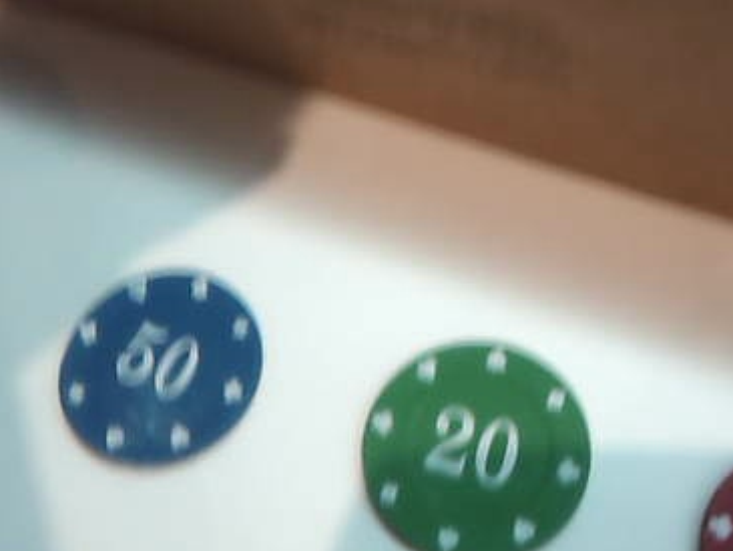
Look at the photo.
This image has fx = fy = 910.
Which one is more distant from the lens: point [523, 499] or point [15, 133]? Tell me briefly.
Point [15, 133] is more distant.
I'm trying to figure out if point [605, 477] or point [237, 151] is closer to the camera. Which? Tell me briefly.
Point [605, 477] sits closer.
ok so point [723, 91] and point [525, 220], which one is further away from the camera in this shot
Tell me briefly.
Point [525, 220], by depth.
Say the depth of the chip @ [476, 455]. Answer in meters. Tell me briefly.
It's roughly 0.153 m from the lens.
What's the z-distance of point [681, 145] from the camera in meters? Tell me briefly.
About 0.150 m from the camera.
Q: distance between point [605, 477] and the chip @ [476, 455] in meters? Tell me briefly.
Roughly 0.021 m in a straight line.
